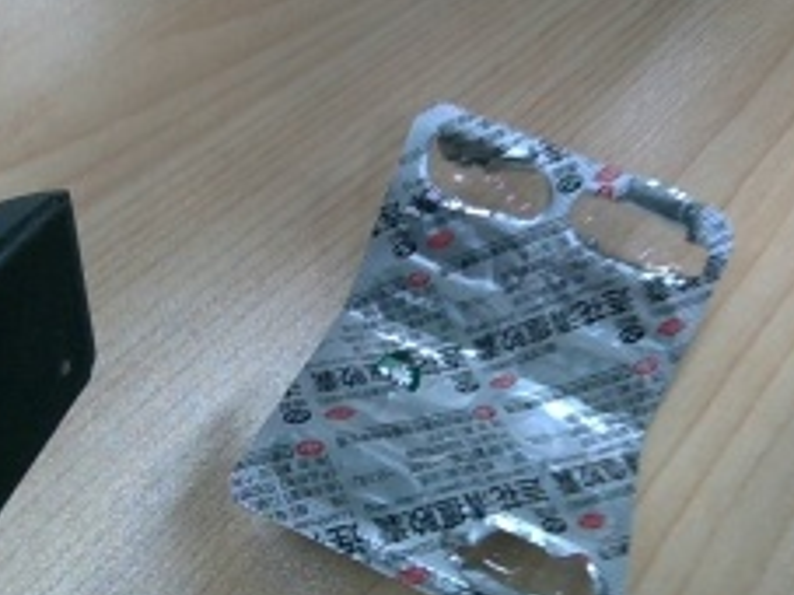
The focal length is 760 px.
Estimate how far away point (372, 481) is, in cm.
11.0
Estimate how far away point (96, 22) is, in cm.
17.2
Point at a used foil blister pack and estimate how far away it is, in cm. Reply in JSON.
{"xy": [442, 456], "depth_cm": 11.7}
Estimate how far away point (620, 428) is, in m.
0.13
